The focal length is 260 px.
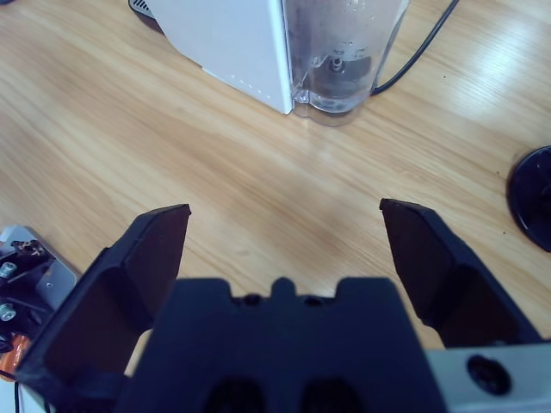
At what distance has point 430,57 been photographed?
0.933ft

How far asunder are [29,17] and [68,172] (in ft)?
0.970

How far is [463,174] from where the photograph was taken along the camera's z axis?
0.256m

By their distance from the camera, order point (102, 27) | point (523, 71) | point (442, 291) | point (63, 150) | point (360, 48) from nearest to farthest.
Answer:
1. point (442, 291)
2. point (360, 48)
3. point (523, 71)
4. point (63, 150)
5. point (102, 27)

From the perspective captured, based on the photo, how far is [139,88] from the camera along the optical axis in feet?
1.030

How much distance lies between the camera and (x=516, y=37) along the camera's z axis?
0.279 m

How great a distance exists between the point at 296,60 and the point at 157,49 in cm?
22.2

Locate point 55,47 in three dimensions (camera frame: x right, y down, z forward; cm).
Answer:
(-31.8, -23.9, 34.3)

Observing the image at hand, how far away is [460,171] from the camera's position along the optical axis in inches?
10.13

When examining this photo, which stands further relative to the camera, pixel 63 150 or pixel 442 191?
pixel 63 150

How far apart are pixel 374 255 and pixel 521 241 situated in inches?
5.45

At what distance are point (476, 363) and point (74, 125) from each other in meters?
0.422

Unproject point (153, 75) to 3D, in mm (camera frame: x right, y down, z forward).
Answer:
(-160, -178, 316)

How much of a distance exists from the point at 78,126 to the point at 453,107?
17.16 inches

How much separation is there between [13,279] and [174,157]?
0.646ft

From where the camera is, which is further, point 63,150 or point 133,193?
point 63,150

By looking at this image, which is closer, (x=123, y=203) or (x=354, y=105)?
(x=354, y=105)

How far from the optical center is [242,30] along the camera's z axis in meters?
0.202

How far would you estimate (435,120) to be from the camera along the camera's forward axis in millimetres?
270

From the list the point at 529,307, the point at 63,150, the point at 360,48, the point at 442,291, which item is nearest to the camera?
the point at 442,291

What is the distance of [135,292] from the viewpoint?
0.078m

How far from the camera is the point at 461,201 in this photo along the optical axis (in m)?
0.252

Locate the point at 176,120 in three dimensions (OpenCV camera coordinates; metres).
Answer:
(-0.124, -0.116, 0.300)
